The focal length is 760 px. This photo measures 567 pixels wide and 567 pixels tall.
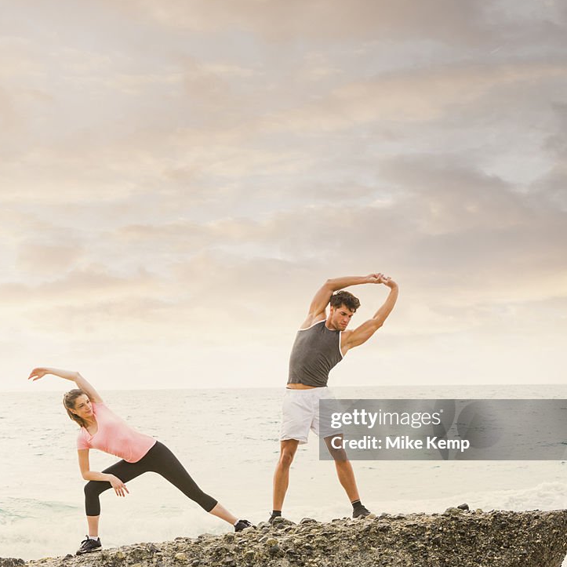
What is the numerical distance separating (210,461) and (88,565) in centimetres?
2251

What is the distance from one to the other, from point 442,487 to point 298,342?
18275 mm

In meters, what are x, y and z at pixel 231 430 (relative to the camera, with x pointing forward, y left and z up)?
(34.19, 2.36, -6.72)

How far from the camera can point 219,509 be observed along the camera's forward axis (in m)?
6.64

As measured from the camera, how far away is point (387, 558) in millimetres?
5664

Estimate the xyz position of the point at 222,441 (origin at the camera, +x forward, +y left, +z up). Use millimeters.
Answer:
(31920, 2600, -6742)

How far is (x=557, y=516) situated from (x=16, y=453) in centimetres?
2594

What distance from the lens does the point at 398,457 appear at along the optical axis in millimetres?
7962

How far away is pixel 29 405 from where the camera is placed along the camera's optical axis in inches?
1666

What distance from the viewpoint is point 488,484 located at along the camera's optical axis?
2555 centimetres

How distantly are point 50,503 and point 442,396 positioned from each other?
41885 millimetres

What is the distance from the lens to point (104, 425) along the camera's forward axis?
6.31 metres

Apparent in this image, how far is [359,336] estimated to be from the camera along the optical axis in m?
6.66

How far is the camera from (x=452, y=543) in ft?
18.8

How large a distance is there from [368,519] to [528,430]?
120 feet

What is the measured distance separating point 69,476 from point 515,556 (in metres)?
20.7

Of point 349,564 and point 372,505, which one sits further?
point 372,505

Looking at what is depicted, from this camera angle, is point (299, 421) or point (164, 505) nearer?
point (299, 421)

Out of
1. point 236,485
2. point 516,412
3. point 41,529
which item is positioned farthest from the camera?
point 516,412

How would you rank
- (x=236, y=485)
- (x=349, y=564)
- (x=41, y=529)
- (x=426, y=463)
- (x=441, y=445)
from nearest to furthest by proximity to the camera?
(x=349, y=564) < (x=441, y=445) < (x=41, y=529) < (x=236, y=485) < (x=426, y=463)

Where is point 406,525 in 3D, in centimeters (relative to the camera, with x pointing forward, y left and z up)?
(583, -94, -185)

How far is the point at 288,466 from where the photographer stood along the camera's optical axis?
6.83 meters
